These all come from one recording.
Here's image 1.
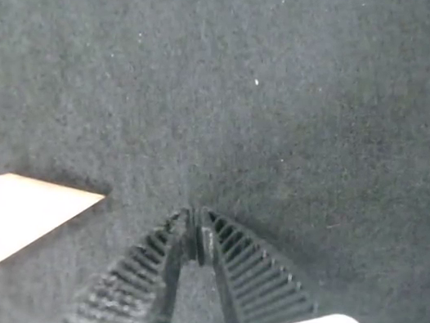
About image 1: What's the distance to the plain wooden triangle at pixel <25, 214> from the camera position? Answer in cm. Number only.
12.7
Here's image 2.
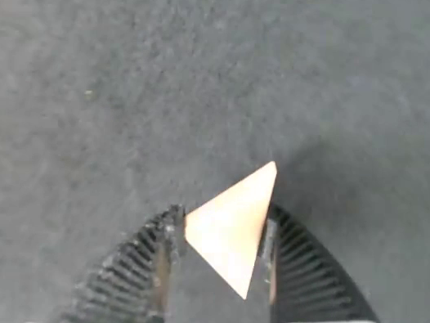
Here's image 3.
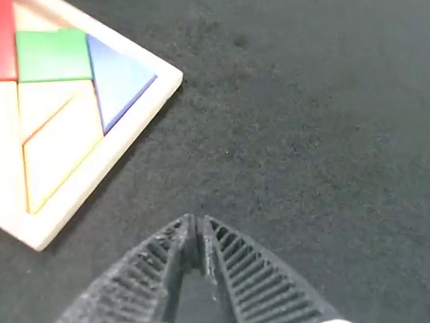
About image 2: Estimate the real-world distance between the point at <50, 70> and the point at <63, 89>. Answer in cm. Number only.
0.7
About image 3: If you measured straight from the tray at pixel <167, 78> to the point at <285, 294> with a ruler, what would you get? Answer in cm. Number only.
15.4
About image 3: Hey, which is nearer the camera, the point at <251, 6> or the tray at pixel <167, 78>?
tray at pixel <167, 78>
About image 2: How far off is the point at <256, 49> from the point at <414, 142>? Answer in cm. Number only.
7.0
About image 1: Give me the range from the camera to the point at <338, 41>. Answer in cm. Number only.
12.7
